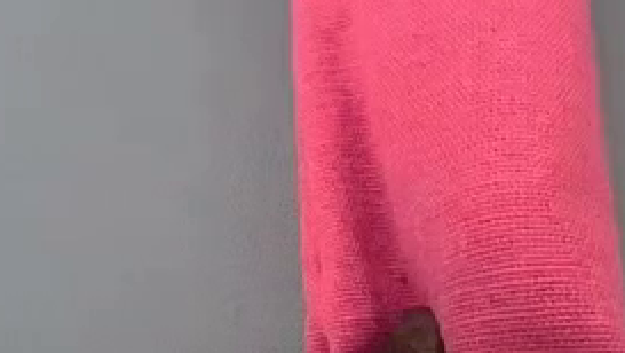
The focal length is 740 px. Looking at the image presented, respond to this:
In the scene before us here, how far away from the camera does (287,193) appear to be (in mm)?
135

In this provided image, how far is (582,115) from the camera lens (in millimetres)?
101

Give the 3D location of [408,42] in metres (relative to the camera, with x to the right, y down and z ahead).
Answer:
(0.014, -0.020, 0.110)

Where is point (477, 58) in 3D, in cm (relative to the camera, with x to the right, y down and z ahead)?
(2.3, -1.7, 10.3)

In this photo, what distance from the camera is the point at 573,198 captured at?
0.09 m

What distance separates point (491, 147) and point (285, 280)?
4.8cm

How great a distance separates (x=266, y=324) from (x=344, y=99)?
0.131 ft

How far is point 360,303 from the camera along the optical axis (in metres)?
0.11

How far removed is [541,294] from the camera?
8.9 cm

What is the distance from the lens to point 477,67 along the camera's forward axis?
0.10m

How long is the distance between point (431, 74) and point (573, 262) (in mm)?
34

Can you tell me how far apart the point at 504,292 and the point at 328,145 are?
1.61 inches

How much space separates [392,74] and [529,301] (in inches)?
1.59

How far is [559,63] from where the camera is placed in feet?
0.34

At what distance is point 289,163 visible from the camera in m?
0.14

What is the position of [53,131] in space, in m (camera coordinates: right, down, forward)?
(-0.046, -0.008, 0.145)

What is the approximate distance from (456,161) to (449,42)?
18 millimetres

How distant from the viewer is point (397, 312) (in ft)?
0.36
